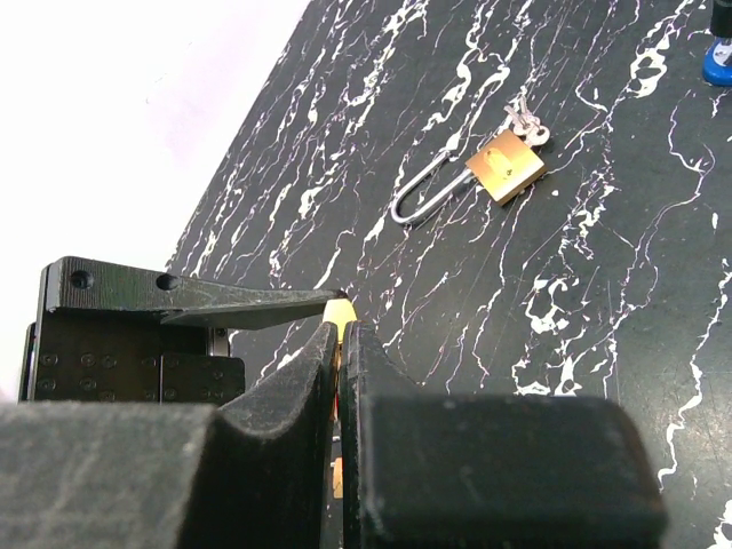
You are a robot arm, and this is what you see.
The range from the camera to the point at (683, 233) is 28 cm.
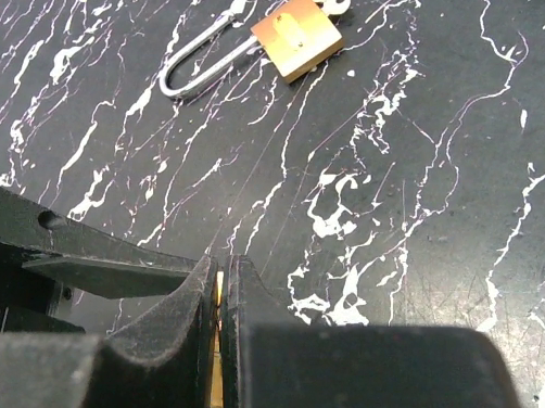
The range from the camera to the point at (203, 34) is 33 cm.
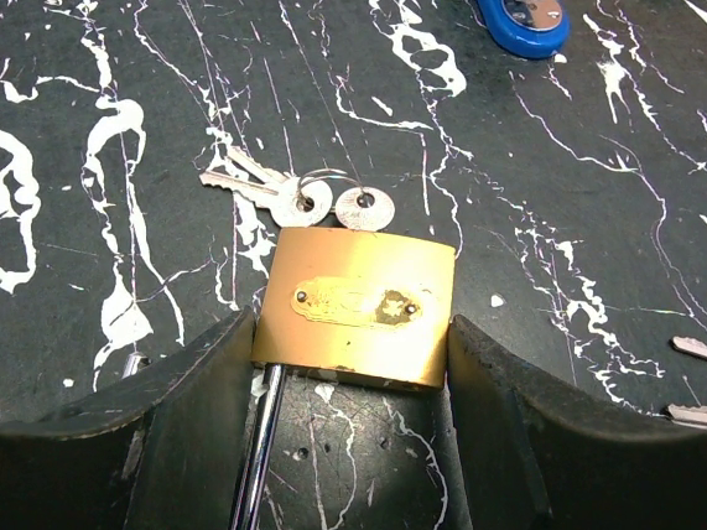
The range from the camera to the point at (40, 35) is 19 cm.
